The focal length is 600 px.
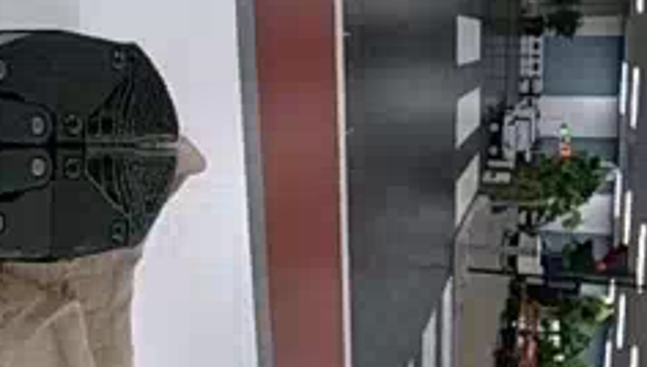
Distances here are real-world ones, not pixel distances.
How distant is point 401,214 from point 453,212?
2266 mm

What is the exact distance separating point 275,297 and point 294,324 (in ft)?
0.95

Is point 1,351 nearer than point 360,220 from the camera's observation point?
Yes

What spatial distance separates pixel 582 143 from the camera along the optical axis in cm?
1402.9

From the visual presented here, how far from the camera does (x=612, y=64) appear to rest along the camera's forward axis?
1335.9cm

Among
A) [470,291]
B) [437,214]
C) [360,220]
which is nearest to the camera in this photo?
[360,220]

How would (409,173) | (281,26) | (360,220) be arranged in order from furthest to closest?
(409,173) → (360,220) → (281,26)

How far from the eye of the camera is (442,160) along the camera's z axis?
5764 mm

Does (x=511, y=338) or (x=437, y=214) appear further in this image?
(x=511, y=338)

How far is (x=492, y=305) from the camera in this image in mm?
9644

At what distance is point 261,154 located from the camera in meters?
2.35

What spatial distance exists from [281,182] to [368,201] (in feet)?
4.10

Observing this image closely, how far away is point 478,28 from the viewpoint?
7.59m

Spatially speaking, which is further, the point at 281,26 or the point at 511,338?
the point at 511,338

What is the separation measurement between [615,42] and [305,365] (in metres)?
13.10

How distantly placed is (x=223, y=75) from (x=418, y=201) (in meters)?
4.52

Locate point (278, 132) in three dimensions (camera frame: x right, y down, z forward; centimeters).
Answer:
(-18.1, -21.3, 247.7)

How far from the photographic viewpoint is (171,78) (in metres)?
0.45

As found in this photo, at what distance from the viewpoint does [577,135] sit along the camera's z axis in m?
14.04

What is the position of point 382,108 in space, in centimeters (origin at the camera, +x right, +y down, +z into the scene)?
(39.3, -49.7, 386.1)

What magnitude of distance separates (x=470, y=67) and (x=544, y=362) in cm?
635.8

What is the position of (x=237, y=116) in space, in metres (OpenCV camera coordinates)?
(-0.075, -0.060, 0.529)

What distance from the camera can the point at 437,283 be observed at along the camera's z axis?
5803 mm
